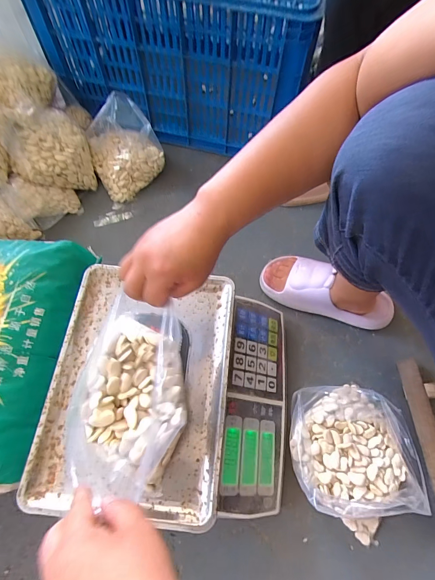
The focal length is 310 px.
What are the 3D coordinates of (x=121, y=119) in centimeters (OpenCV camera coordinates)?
(-21.9, -38.8, 71.2)

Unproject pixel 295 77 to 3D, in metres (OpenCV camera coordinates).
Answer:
(0.145, -0.394, 0.579)

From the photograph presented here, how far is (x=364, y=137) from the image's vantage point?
23.4 centimetres

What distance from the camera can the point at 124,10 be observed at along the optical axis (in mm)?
563

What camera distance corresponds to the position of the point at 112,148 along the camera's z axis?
0.70 m

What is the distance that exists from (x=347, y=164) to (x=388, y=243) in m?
0.07

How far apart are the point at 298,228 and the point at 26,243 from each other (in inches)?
20.74

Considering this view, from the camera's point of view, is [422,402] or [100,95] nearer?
[422,402]

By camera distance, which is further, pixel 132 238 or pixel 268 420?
pixel 132 238

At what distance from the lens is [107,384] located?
0.37 meters

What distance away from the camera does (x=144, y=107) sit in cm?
72.8

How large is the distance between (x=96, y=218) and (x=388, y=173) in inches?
24.44

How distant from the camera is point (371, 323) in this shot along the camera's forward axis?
576mm

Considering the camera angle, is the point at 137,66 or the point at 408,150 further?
the point at 137,66

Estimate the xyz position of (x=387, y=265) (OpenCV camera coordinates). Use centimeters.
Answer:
(14.5, -2.1, 26.6)

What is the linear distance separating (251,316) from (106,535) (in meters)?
0.38

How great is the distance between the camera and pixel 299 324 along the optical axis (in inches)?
23.57

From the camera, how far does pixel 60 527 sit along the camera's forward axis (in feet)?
0.71

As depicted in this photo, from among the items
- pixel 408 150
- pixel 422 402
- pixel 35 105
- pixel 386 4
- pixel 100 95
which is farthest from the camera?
pixel 100 95

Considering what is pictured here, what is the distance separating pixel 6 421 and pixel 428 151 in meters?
0.55

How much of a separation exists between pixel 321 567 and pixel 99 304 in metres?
0.51

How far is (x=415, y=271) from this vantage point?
10.02 inches

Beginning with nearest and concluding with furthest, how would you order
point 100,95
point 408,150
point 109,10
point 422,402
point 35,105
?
1. point 408,150
2. point 422,402
3. point 109,10
4. point 35,105
5. point 100,95
